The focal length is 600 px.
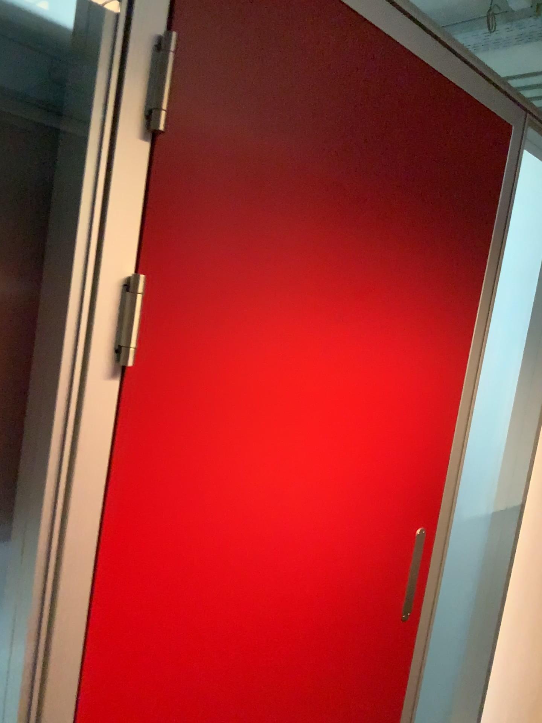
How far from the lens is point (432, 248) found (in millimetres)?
1271

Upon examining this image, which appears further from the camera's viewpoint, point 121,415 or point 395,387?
point 395,387

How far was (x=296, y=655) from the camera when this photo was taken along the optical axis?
1.19 metres

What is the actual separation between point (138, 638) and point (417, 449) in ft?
2.43

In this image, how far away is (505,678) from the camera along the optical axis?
2.07m

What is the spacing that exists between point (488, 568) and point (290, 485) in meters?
1.15

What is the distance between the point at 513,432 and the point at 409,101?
1.17 metres

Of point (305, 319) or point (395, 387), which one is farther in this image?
point (395, 387)

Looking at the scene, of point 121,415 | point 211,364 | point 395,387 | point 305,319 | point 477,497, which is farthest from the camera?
point 477,497

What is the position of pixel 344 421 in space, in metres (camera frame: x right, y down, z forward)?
(0.14, 0.13, 1.17)

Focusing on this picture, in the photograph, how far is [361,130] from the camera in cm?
105

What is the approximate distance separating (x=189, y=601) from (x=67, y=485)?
12.6 inches

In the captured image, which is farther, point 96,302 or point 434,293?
point 434,293

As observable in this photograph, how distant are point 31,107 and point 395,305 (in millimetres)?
749

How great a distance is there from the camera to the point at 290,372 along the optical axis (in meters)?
1.04

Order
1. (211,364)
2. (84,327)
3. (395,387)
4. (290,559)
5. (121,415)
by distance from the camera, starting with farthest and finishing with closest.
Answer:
(395,387) → (290,559) → (211,364) → (121,415) → (84,327)

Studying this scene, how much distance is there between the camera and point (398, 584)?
1415 millimetres

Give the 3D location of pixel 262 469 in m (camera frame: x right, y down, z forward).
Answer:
(-0.01, 0.20, 1.03)

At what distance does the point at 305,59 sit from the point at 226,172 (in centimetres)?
24

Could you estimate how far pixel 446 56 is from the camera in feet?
3.84

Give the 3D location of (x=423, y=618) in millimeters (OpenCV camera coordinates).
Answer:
(389, 671, 1526)

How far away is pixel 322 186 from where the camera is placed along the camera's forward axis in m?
1.01

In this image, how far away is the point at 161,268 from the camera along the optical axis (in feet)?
2.69
